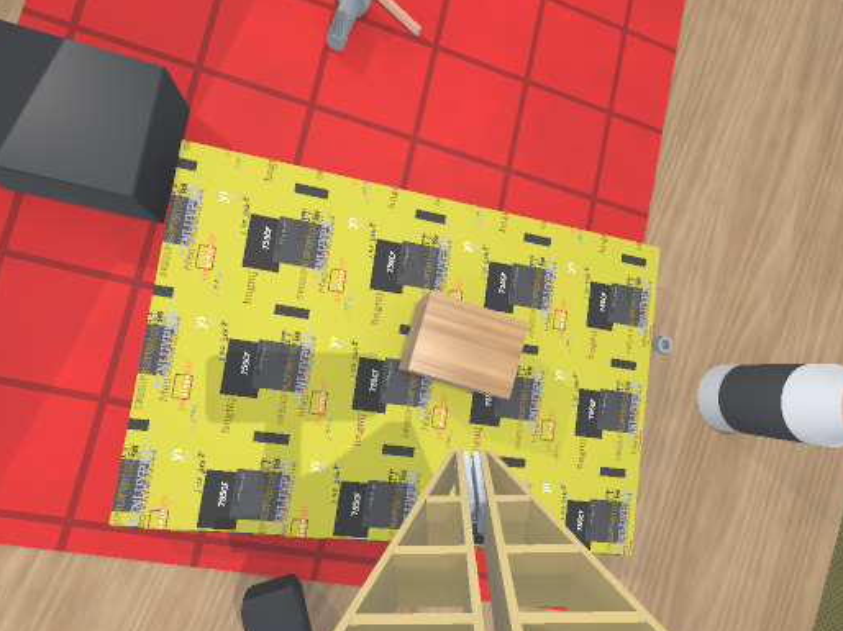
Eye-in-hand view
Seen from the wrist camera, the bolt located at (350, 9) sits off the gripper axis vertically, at 4.9 inches up.
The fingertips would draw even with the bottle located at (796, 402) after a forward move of 3.3 inches.
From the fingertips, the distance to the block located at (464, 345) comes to 2.9 inches.
